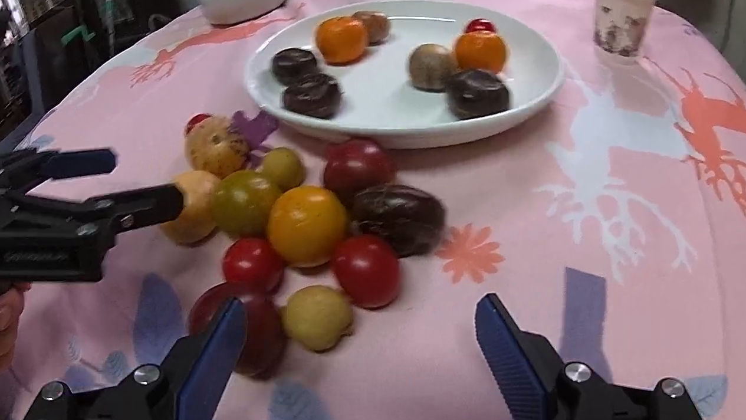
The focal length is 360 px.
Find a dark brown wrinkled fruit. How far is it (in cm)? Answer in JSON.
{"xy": [398, 218], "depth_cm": 15.3}
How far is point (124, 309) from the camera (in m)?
0.170
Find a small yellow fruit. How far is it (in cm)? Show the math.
Position in the image: (318, 315)
Edge pixels: (295, 291), (339, 342)
Apparent span = sqrt((339 - 295)^2 + (342 - 291)^2) = 67 px
Real span: about 2.8 cm
Distance = focal length * real span / apparent span = 360 * 2.8 / 67 = 15.0 cm
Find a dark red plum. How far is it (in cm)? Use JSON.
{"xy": [264, 331], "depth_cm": 13.2}
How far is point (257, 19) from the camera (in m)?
0.454
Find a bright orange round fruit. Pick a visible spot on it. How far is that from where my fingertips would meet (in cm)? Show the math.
Where the fingertips would meet: pixel (366, 305), depth: about 12.9 cm
Bright orange round fruit: pixel (305, 225), depth: about 15.7 cm
Ahead = object depth - fingertip depth = 15.7 - 12.9 = 2.8 cm
Right of the fingertips: about -2.6 cm
Down from the fingertips: about -2.8 cm
Total distance = sqrt(ahead^2 + right^2 + down^2) = sqrt(2.8^2 + (-2.6)^2 + (-2.8)^2) = 4.7 cm
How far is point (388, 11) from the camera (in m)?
0.351
